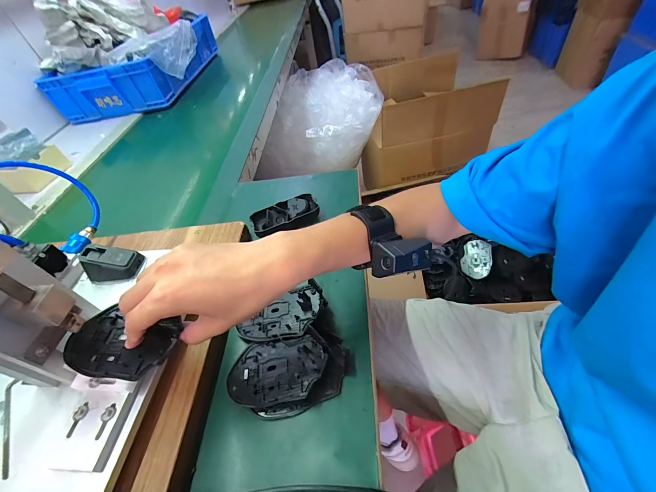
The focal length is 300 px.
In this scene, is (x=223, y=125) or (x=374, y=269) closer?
(x=374, y=269)

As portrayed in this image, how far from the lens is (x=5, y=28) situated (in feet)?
2.825

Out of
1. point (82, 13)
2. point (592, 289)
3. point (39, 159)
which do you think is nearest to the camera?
point (592, 289)

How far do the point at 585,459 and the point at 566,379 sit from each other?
8.6cm

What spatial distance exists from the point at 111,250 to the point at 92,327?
0.135 metres

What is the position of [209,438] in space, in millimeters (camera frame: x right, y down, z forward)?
(-121, 197, 305)

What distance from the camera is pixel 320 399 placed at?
12.19 inches

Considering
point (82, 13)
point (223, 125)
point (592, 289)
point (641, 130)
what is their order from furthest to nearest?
point (223, 125) → point (82, 13) → point (592, 289) → point (641, 130)

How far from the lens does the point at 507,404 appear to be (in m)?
0.411

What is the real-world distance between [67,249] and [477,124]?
147.1 cm

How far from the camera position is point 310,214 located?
18.70 inches

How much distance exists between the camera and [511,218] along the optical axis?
324mm

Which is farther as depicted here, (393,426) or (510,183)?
(393,426)

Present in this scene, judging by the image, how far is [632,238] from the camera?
27.8 cm

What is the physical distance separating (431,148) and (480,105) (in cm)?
24.9

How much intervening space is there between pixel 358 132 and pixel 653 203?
1.043 meters

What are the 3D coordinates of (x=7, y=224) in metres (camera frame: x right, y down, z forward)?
(-0.654, -0.043, 0.609)

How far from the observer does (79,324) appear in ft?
0.896

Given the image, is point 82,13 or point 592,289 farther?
point 82,13

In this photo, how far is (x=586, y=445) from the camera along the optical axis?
1.132 ft

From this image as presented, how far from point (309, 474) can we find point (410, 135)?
1.247 m

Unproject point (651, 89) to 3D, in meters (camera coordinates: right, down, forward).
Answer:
(0.228, -0.110, 0.210)

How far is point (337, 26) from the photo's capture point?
1995 millimetres
